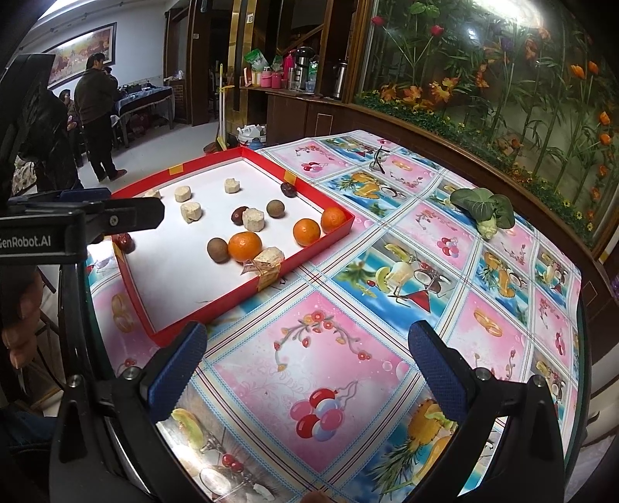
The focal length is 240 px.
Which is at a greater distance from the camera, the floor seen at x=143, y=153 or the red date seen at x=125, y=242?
The farther one is the floor.
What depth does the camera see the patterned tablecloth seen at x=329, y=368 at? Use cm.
Roughly 17 cm from the viewpoint.
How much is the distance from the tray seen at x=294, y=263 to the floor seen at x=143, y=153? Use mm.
The distance is about 2925 mm.
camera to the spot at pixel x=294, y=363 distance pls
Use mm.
That's 174 mm.
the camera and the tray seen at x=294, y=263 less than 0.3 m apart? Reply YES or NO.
YES
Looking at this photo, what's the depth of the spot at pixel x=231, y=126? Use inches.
It's roughly 74 in from the lens.
